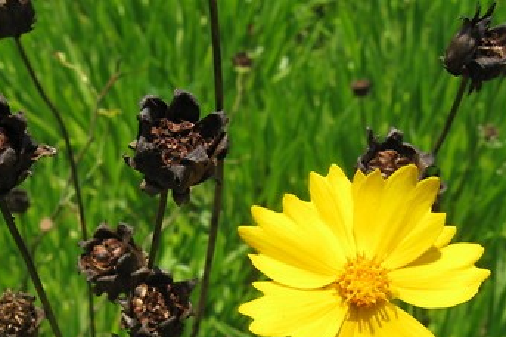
Checking the orange flower center at <363, 283> against the withered flower head at <177, 145>, the farther from the camera turns out to be the orange flower center.
Of the two, the spot at pixel <503, 321> and the yellow petal at <295, 314>, the farther is the spot at pixel <503, 321>.
The camera's distance to the spot at pixel <344, 56> comes out to 0.490 meters.
The spot at pixel <459, 318> appears at a camera distance of 0.397 meters.
The withered flower head at <177, 145> lies at a distance from the orange flower center at <363, 283> of about 0.060 meters.
